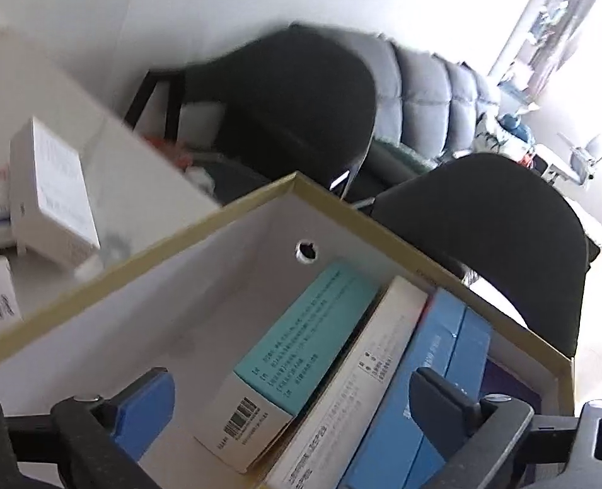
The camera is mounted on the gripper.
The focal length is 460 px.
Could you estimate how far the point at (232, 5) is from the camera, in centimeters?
106.7 cm
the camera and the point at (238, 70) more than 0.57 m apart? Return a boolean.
True
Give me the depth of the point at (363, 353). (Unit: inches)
9.4 in
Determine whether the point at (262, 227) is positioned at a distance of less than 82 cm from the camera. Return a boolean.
True
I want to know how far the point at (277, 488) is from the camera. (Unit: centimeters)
16.2 cm
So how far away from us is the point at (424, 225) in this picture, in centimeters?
91.5 cm
